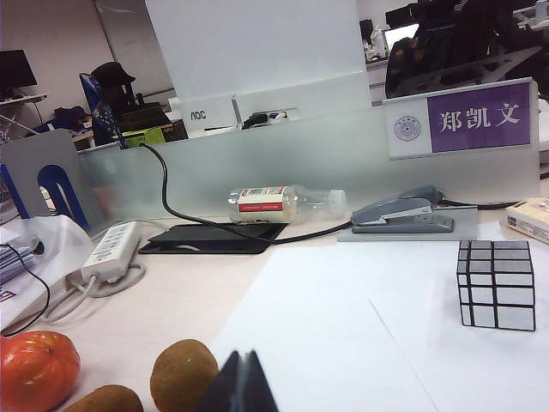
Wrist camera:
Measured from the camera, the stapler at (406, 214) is 53.3cm away.
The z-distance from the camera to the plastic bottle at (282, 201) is 64.2cm.
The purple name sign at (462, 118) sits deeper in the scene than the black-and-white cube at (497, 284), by 20.1cm.
